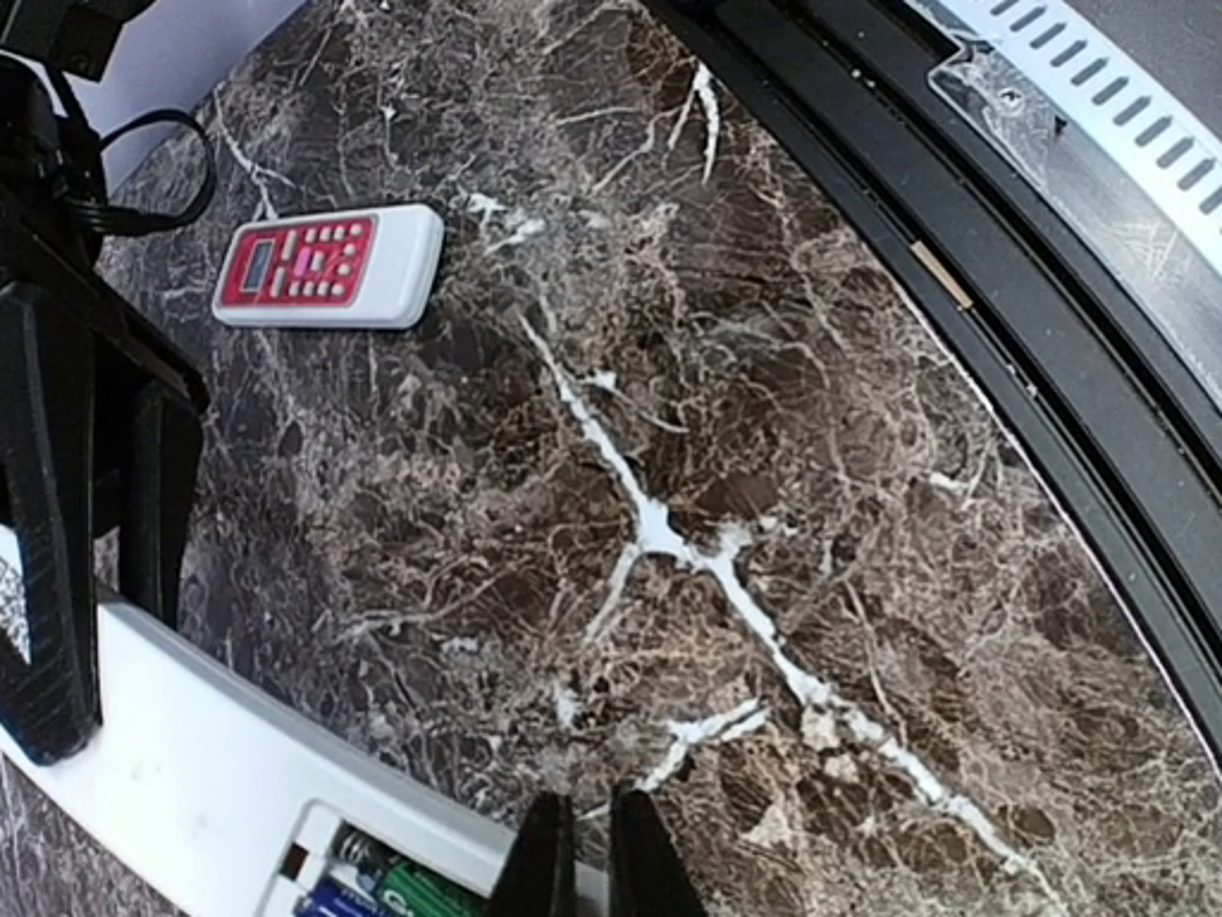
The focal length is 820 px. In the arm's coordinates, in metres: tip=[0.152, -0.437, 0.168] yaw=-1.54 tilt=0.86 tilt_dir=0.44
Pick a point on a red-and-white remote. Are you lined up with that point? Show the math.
Red-and-white remote: pixel (337, 268)
Where the gripper would land if lowered vertically: (813, 729)
Gap right in the image ≈ -0.183 m
Gap up in the image ≈ 0.191 m
Image right, in the arm's axes = (cos(yaw), sin(yaw)) = (cos(-1.54), sin(-1.54)) = (0.031, -1.000)
Image up, in the arm's axes = (-sin(yaw), cos(yaw)) = (1.000, 0.031)
Move = gap right × image right + gap up × image up = -0.183 × (0.031, -1.000) + 0.191 × (1.000, 0.031) = (0.185, 0.189) m
New position = tip + move = (0.152, -0.437) + (0.185, 0.189) = (0.337, -0.248) m
Length of the move = √(0.185² + 0.189²) = 0.264 m
Lined up (within 0.02 m)? 0.264 ≥ 0.02, so no
